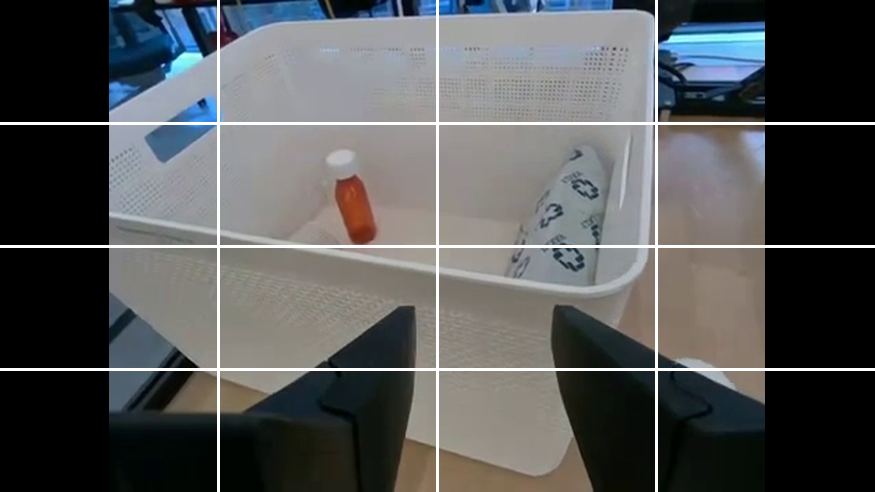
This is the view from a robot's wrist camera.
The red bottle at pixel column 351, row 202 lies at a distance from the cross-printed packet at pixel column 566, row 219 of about 22.6 cm.
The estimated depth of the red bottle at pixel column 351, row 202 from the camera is 45.7 cm.
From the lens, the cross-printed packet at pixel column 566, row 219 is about 32.9 cm away.
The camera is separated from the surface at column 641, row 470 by 6.6 cm.
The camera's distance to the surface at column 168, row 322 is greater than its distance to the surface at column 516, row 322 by 13.9 cm.
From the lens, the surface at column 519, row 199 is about 45.5 cm away.
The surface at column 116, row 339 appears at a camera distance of 159.2 cm.
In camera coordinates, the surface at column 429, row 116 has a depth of 43.2 cm.
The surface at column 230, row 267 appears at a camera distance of 21.2 cm.
